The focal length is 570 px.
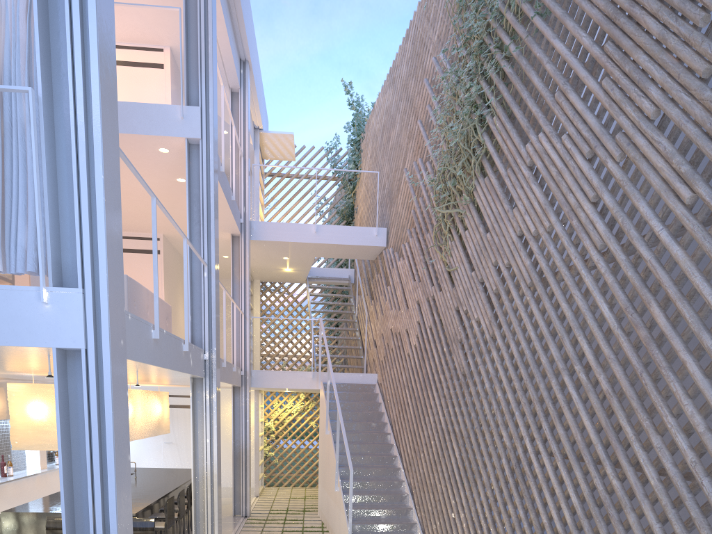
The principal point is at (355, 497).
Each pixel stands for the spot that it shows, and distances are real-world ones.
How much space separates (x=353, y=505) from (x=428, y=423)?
0.84 meters

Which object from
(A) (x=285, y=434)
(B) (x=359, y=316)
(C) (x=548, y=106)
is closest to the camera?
(C) (x=548, y=106)

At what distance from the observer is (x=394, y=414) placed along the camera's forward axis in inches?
194

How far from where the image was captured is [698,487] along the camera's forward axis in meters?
1.70

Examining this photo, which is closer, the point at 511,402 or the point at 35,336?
the point at 35,336

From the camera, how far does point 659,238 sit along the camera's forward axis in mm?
1765

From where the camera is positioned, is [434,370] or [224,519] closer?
[434,370]

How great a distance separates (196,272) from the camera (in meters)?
3.43

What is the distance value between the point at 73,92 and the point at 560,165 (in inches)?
70.2

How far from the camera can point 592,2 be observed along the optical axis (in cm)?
213

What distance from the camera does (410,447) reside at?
450 centimetres

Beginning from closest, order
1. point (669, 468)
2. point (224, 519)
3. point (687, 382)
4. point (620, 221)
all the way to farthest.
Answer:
point (669, 468)
point (620, 221)
point (687, 382)
point (224, 519)

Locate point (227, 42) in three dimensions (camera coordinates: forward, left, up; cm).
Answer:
(426, 96, 339)

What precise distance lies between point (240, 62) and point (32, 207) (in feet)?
14.1

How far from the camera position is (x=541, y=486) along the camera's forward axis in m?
2.46

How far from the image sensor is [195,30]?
3221 millimetres

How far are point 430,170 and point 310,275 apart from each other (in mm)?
3212

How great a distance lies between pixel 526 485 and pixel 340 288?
494 centimetres

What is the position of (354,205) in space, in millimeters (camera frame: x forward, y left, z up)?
(6971, 13, 3553)

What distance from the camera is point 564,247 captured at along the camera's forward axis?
229 centimetres

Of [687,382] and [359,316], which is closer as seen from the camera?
[687,382]

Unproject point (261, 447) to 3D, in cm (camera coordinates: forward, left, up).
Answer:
(704, 116, 61)

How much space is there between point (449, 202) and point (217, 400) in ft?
6.16
